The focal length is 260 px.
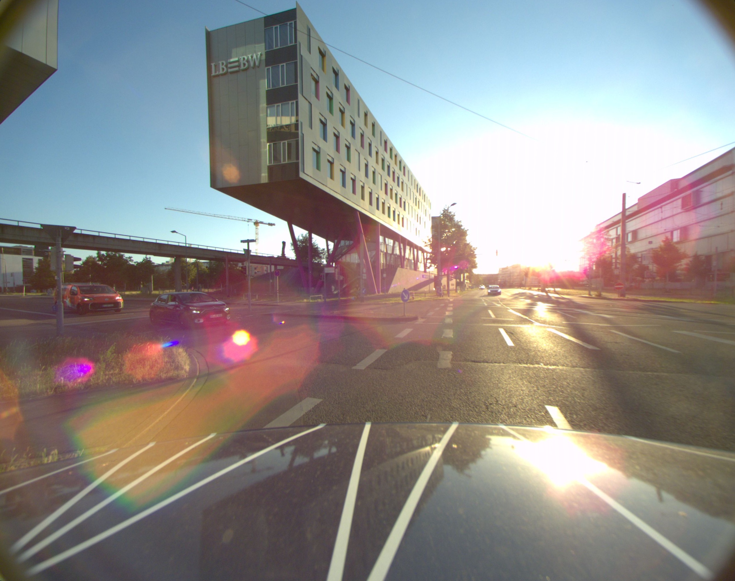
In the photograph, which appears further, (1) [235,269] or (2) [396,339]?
(1) [235,269]

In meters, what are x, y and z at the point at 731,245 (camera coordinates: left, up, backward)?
(-68.20, 8.92, -48.57)

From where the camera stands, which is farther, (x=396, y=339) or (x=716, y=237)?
(x=716, y=237)

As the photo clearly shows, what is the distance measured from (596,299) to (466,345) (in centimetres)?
2138

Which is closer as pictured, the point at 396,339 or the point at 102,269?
the point at 396,339

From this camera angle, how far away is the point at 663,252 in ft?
104

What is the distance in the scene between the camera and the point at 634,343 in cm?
677

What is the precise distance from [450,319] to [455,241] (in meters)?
31.3

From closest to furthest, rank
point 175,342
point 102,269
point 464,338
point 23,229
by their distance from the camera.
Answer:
point 464,338, point 175,342, point 23,229, point 102,269

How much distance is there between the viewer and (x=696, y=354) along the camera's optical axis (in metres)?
5.62

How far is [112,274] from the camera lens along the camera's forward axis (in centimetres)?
4123

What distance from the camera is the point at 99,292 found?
1736 centimetres

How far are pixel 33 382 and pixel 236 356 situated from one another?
3.34 m

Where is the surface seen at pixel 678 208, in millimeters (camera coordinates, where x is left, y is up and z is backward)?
(-73039, 19875, -60775)

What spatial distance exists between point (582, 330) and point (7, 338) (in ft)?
66.0

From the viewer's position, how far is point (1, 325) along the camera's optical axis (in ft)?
38.0

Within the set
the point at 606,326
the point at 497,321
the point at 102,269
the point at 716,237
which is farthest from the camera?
the point at 716,237

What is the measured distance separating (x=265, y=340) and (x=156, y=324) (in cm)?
633

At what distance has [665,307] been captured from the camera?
14.1m

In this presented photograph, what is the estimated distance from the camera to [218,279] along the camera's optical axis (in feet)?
181

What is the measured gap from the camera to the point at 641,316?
36.2ft

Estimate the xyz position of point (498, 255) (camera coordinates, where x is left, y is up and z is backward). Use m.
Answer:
(-15.54, 4.53, -31.07)

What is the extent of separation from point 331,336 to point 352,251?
1741 inches
